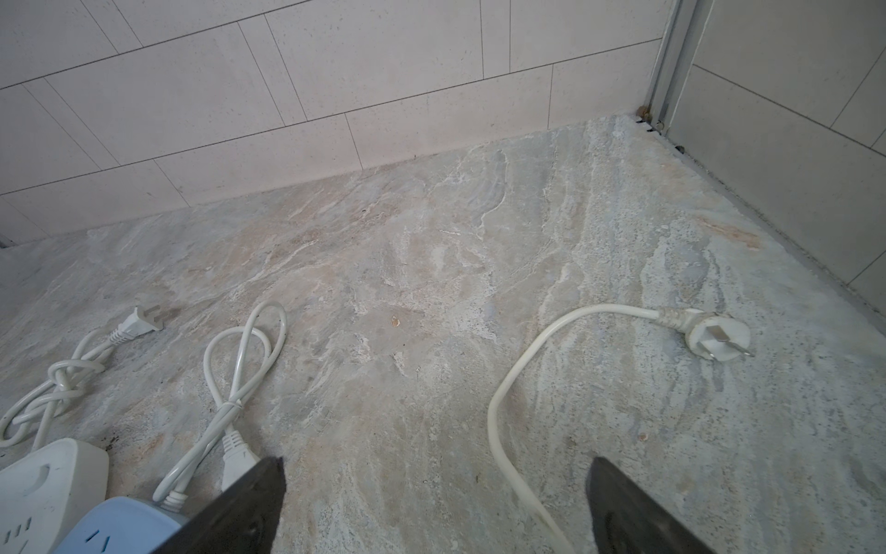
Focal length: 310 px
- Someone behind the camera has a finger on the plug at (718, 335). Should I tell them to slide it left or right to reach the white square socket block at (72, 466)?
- Left.
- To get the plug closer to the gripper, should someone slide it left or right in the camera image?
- Left.
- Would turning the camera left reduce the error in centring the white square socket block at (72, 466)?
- Yes.
